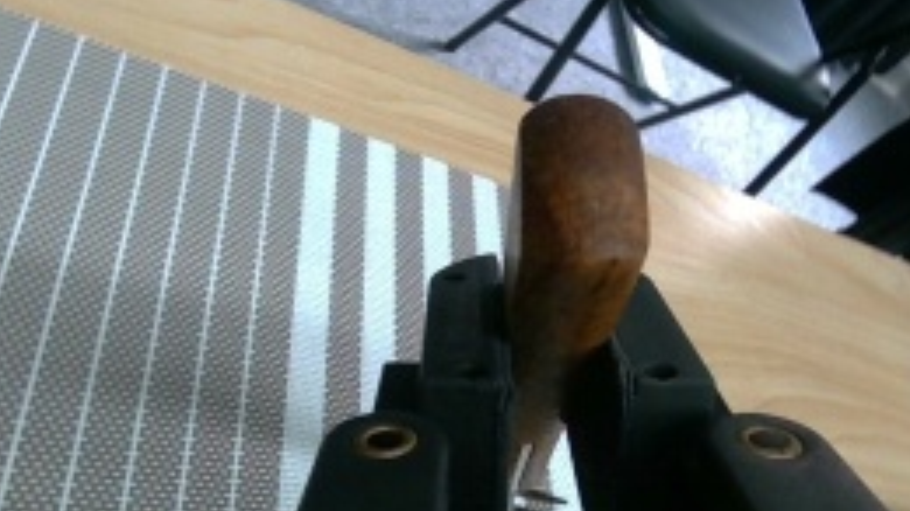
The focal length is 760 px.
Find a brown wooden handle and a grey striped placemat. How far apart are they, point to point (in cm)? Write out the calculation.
Brown wooden handle: at (579, 201), depth ≈ 7.4 cm
Grey striped placemat: at (78, 264), depth ≈ 20.0 cm
Difference in the image plane ≈ 11.2 cm
Depth difference = 20.0 − 7.4 = 12.6 cm
Distance = √(difference in the image plane² + depth difference²) = √(11.2² + 12.6²) = 16.9 cm
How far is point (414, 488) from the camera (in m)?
0.066
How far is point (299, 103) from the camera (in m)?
0.271
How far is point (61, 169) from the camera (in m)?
0.210
